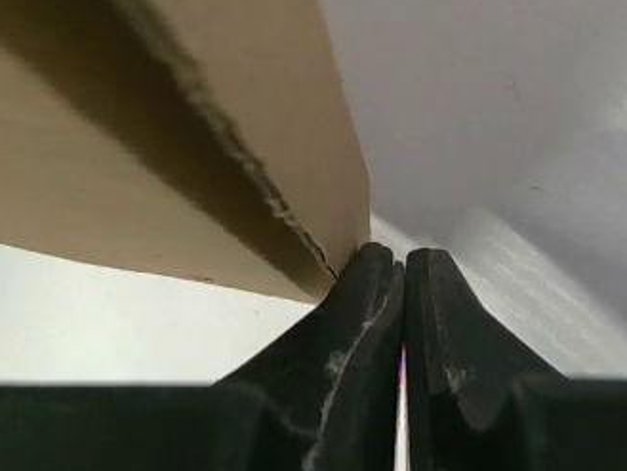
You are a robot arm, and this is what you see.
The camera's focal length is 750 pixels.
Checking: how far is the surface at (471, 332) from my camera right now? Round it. About 9 cm
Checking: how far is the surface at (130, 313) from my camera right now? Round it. About 29 cm
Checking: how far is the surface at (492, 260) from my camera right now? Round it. About 17 cm
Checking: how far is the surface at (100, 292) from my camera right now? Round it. About 30 cm
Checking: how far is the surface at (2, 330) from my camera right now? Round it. About 38 cm
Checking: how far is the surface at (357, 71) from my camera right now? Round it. About 18 cm
